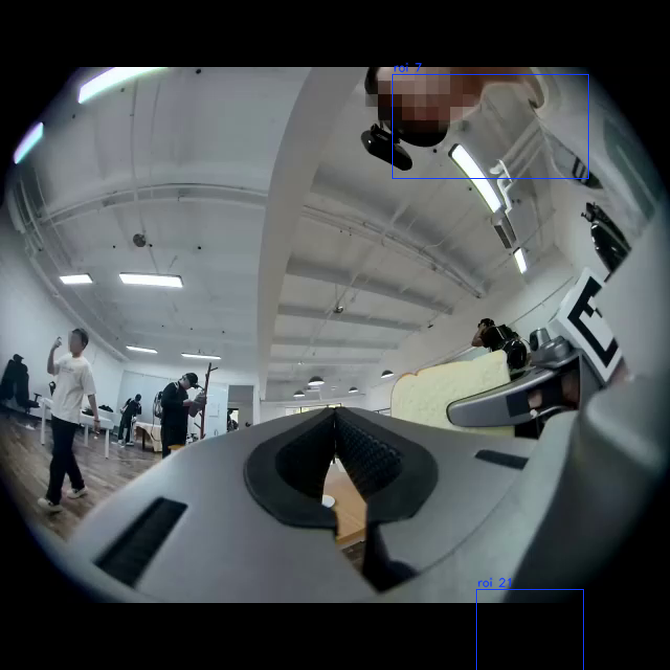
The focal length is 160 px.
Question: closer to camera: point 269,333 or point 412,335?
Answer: Point 269,333.

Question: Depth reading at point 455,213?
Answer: 1.94 m.

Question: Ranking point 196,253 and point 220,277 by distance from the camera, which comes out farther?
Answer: Point 220,277.

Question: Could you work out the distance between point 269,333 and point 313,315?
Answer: 2.50 m.

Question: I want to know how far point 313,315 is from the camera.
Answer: 4.40 m.

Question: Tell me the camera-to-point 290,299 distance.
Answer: 3.88 m.

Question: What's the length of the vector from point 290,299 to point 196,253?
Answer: 2.31 m.

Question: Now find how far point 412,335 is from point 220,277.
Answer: 7.24 m.

